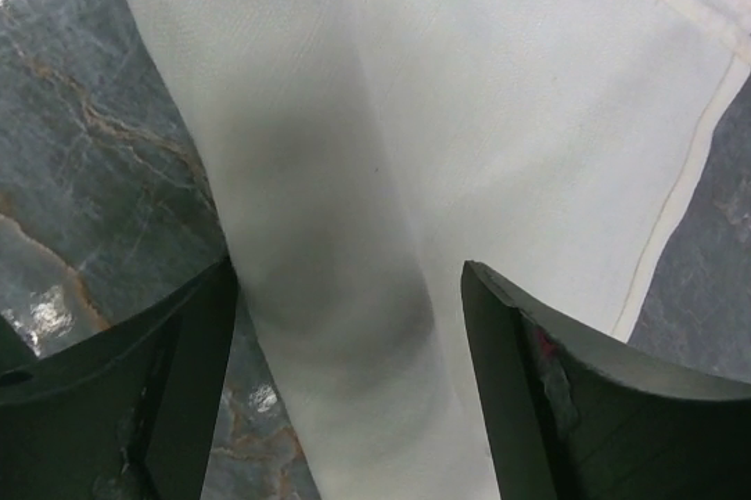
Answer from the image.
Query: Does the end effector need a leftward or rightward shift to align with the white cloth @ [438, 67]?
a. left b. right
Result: b
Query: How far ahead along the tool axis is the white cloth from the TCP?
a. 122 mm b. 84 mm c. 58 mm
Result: c
